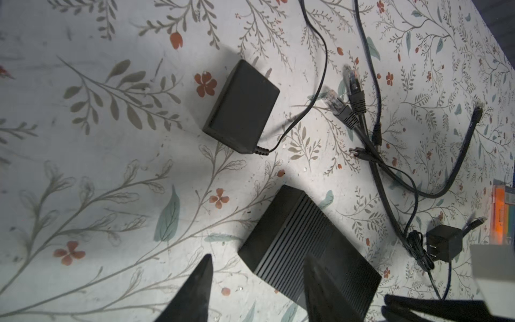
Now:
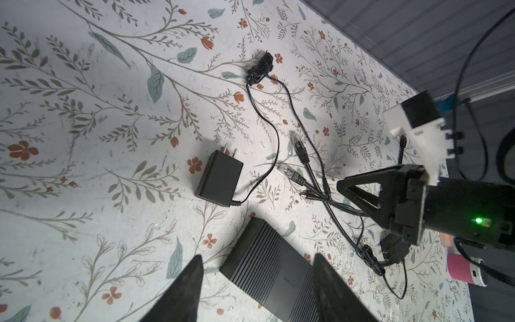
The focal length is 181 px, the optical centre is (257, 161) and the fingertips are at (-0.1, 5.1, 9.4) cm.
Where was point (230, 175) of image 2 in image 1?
[258, 106]
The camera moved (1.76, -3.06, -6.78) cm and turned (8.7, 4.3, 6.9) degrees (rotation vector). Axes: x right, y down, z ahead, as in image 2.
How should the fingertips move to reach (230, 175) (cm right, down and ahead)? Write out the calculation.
Match in image 1: (258, 106)
Lens distortion: small
Without the rotation = (258, 106) rotated by (-8.7, -4.3, -6.9) degrees = (240, 136)
Parallax in y = 136 − 175 = -39 px
Pixels from centre = 136 − 161 = -25 px
Depth = (focal length × move down − pixels from centre × move ahead) ÷ parallax = (181 × (-3.06) − (-25) × (-6.78)) ÷ (-39) = (-553.86 − 169.5) ÷ (-39) = -723.36 ÷ (-39) = 18.5 cm
Right of the camera = (x − centre x) × depth ÷ focal length = (230 − 257) × 18.5 ÷ 181 = -2.8 cm
Down from the camera = (y − centre y) × depth ÷ focal length = (175 − 161) × 18.5 ÷ 181 = 1.4 cm
From the fingertips = (right, down, depth) − fingertips = (-2.8, 1.4, 18.5) − (-0.1, 5.1, 9.4) = (-2.7, -3.7, 9.1) cm
Would the fingertips close on that exact spot? no
